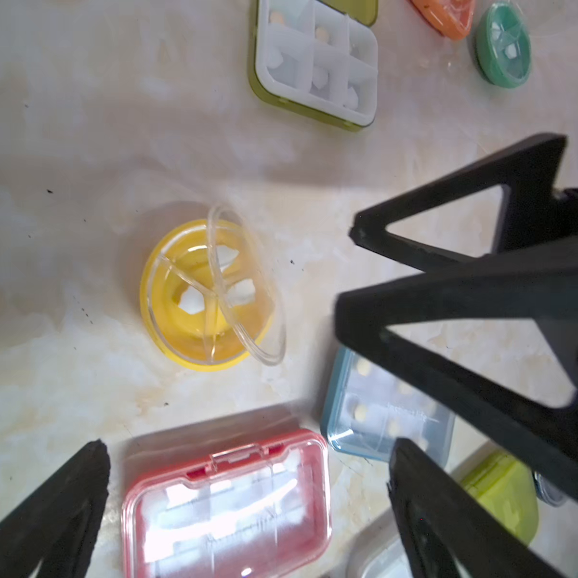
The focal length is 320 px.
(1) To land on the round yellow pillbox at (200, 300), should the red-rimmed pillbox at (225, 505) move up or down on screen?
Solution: up
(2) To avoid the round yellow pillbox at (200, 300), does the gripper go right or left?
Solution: right
